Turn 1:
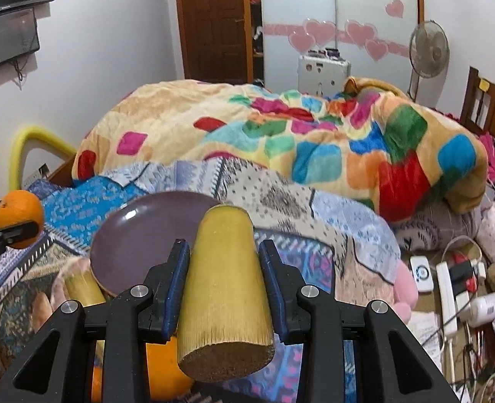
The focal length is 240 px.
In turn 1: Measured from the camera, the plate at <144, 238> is twenty-nine centimetres away.
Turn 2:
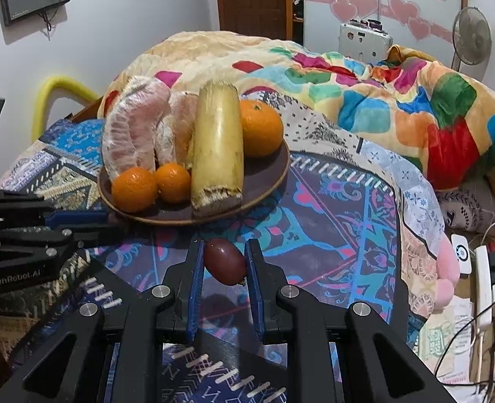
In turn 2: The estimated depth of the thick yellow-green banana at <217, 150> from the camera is sixteen centimetres.
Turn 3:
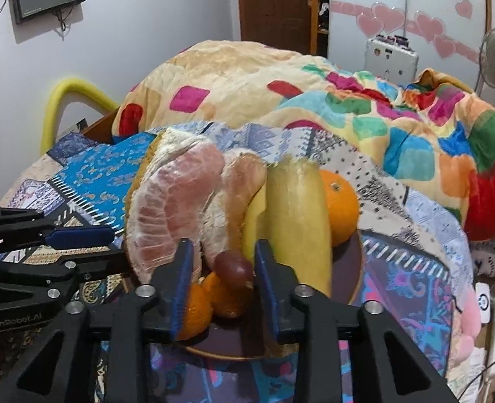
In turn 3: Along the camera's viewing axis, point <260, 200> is eighteen centimetres out.
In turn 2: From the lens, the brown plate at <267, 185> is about nineteen centimetres away.
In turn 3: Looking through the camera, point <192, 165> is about fourteen centimetres away.
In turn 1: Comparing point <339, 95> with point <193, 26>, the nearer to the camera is point <339, 95>.
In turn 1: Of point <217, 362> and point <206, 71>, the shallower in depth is point <217, 362>.
